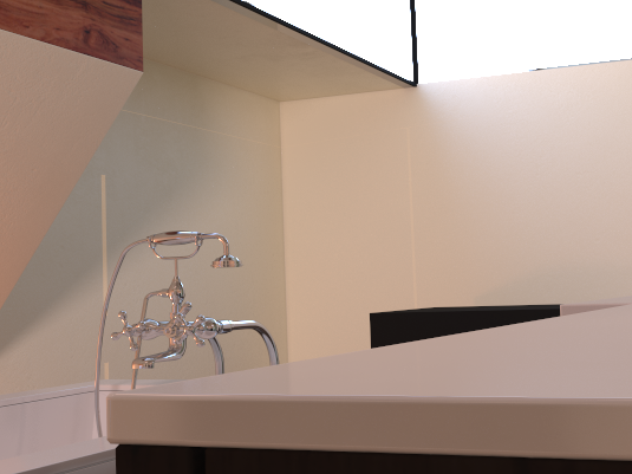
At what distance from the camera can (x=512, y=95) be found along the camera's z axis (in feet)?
17.0

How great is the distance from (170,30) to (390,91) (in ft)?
5.42

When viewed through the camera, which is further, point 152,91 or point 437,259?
point 437,259

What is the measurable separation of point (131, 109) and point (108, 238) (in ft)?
1.94

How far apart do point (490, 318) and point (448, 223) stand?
1314 millimetres

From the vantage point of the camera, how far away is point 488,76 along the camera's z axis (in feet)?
17.2

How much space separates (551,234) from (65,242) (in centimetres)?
234

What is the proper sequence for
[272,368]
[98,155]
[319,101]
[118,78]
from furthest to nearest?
[319,101] → [98,155] → [118,78] → [272,368]

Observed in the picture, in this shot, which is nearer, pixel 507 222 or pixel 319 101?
pixel 507 222

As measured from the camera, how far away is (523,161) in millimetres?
5150

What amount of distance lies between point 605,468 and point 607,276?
4938mm

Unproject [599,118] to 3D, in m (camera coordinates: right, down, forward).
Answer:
(1.37, -0.57, 5.00)

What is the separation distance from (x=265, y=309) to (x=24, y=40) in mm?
2907

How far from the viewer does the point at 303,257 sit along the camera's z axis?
5659mm

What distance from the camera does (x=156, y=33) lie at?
4.20 meters

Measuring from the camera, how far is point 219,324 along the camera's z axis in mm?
2361

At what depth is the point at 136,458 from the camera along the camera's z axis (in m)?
0.24

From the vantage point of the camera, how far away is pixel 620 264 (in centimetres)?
492

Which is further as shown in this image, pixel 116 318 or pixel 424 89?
pixel 424 89

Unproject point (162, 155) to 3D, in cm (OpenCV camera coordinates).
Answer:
(-68, -36, 470)

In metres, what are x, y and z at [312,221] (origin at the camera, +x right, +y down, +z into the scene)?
(-0.02, -0.08, 5.64)

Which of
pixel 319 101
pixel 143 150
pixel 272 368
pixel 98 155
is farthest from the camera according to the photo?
pixel 319 101

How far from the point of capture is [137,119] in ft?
14.9
